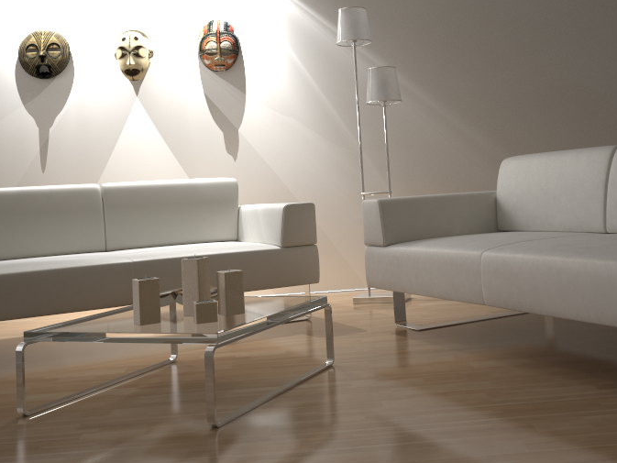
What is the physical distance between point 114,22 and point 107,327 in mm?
3033

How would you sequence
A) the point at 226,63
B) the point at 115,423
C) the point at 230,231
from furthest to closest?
the point at 226,63 → the point at 230,231 → the point at 115,423

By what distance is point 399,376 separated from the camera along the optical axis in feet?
8.98

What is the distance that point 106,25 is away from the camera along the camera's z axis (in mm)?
5059

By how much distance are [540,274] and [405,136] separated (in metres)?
2.62

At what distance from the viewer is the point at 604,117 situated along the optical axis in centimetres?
503

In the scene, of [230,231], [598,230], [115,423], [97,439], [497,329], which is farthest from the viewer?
[230,231]

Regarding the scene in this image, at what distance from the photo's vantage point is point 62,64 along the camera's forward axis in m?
5.04

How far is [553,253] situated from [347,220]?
261 cm

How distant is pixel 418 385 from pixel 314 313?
1.73 m

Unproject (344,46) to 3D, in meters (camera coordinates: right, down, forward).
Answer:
(0.21, -1.08, 4.60)

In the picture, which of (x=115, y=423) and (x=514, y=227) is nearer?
(x=115, y=423)

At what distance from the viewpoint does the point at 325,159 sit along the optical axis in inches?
200

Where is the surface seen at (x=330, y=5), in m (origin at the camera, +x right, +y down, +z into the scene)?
(0.14, -1.44, 5.03)

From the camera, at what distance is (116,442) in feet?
7.37

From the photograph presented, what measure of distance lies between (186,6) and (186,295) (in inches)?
114

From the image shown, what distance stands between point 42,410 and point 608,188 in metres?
2.15

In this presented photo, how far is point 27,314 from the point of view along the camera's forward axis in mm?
3421

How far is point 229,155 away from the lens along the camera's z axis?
509cm

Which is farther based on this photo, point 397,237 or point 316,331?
point 316,331

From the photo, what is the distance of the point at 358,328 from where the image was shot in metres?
3.72

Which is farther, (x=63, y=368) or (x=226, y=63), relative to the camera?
(x=226, y=63)

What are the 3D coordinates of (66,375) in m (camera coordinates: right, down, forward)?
(-0.90, 0.53, 3.17)
